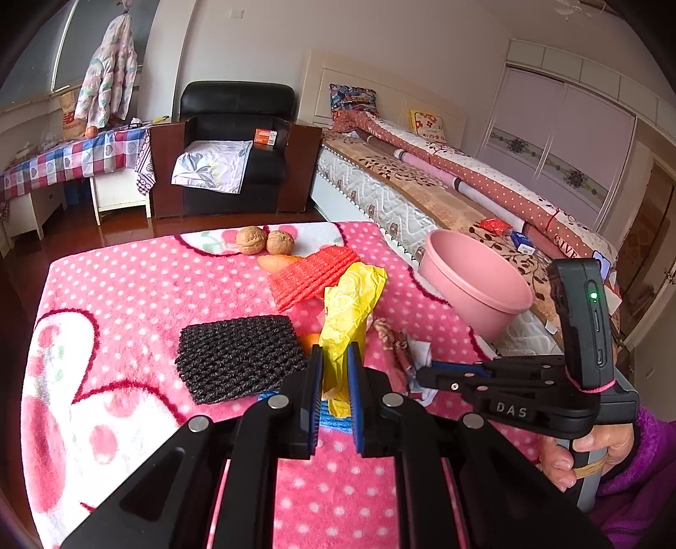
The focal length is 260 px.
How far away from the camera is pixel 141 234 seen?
1072mm

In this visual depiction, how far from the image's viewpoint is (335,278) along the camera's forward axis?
0.248 m

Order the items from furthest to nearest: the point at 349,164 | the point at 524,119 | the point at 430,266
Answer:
the point at 524,119 → the point at 349,164 → the point at 430,266

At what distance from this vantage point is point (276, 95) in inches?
55.94

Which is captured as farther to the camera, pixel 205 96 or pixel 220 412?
pixel 205 96

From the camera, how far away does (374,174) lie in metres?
0.941

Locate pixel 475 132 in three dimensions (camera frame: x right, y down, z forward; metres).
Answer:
(1.630, -1.798, 2.322)

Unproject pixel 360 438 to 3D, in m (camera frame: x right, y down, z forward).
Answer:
(0.007, 0.046, 0.070)

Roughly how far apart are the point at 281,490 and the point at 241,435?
0.119 m

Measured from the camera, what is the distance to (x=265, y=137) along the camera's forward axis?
4.624 feet

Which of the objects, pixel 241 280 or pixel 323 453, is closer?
pixel 323 453

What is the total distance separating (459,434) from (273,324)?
6.81 inches

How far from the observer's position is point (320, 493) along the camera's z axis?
0.137 meters

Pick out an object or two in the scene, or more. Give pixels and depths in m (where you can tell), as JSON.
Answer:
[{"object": "counter", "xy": [126, 304], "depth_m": 0.206}, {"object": "black foam net", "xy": [237, 354]}, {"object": "yellow plastic bag", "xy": [350, 308], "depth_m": 0.145}]

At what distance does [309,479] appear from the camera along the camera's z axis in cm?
14.3

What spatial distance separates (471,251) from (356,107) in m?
1.632

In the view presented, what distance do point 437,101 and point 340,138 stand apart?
1.409m

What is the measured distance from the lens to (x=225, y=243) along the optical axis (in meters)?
0.315
